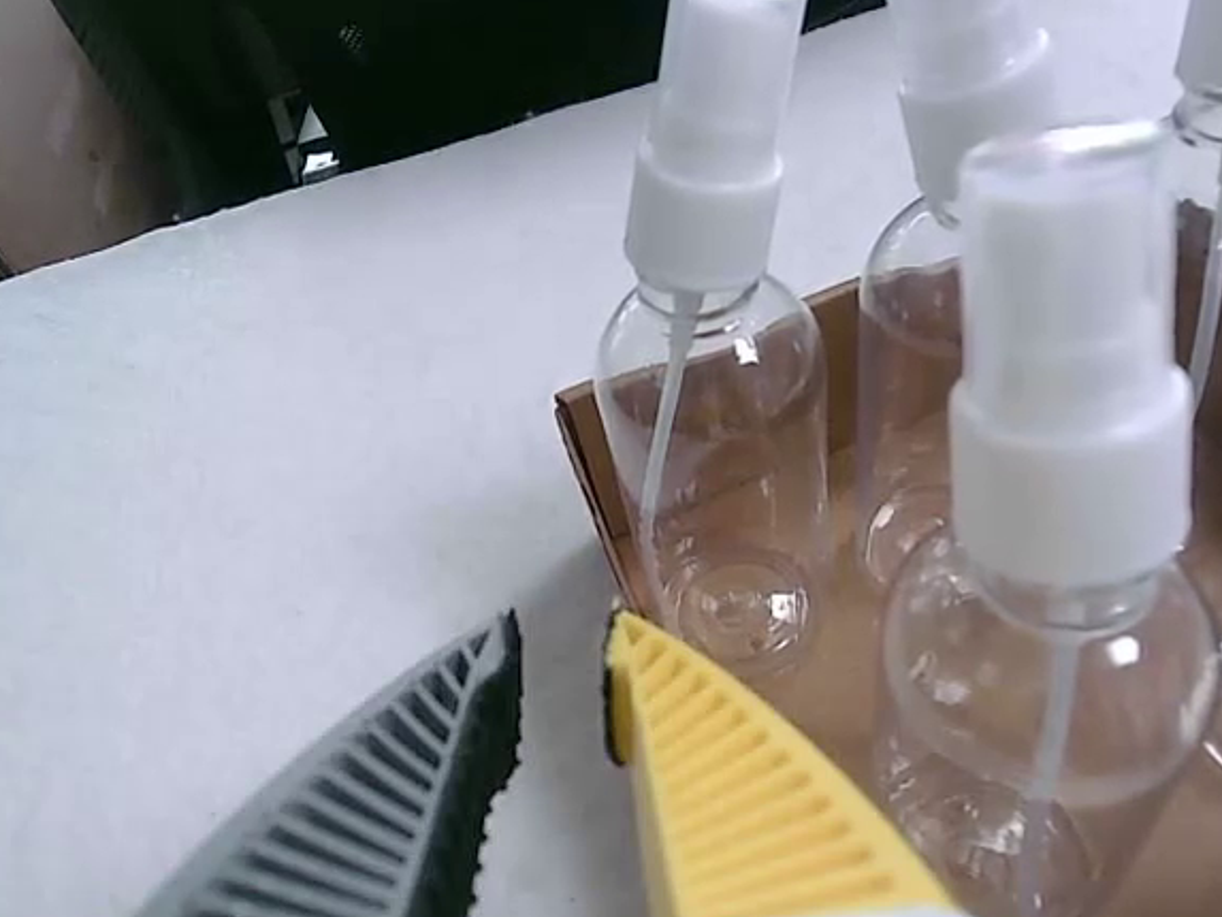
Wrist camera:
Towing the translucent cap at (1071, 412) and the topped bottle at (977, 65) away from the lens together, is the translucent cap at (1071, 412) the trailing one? yes
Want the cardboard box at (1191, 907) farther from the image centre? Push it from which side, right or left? left
